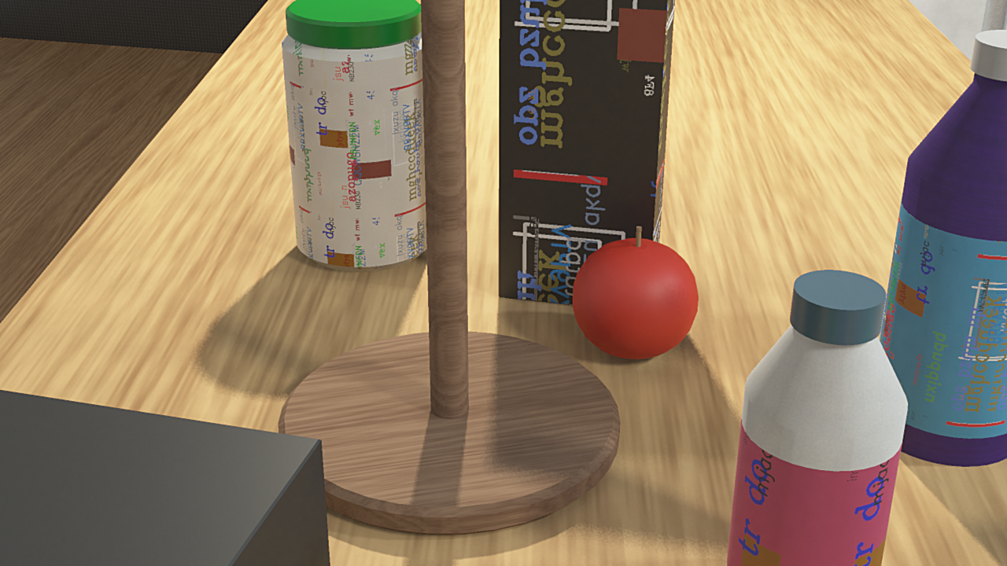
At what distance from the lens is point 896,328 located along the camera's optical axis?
560mm

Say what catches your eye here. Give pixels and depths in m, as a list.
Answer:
- jar [356,131]: 0.694 m

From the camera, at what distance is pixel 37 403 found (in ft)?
1.566

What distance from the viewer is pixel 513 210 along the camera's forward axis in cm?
68.4

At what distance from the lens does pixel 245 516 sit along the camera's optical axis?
41.5cm

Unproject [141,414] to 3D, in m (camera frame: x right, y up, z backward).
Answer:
(-0.134, -0.049, -0.471)

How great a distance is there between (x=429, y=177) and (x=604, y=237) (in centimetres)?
17.8

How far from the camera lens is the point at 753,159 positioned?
0.905 metres

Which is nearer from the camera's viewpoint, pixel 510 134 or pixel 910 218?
pixel 910 218

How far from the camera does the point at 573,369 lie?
0.612 meters

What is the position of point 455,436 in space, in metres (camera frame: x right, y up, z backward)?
(-0.021, -0.067, -0.558)

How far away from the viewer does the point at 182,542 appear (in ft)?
1.322

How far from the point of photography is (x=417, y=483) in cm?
52.6

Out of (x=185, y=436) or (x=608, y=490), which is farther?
(x=608, y=490)

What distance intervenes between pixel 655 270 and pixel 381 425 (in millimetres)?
155

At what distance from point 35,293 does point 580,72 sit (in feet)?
1.078

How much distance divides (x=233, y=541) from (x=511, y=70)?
1.063ft

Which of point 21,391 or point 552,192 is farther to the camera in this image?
point 552,192
